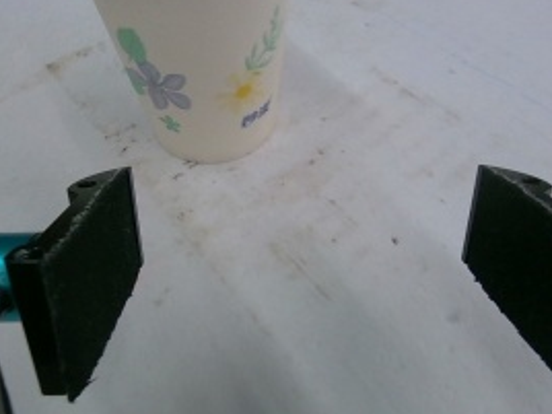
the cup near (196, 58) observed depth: 134mm.
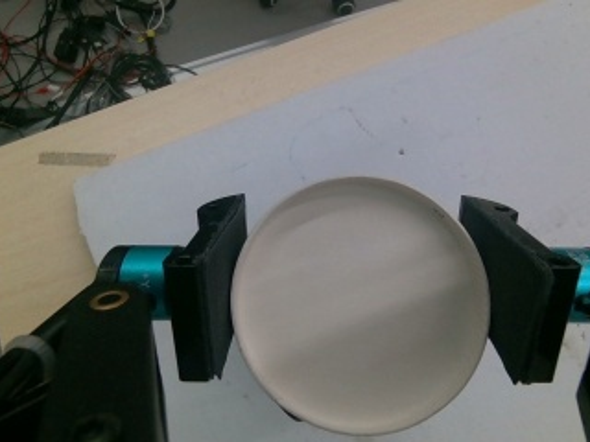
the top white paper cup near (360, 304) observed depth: 90mm.
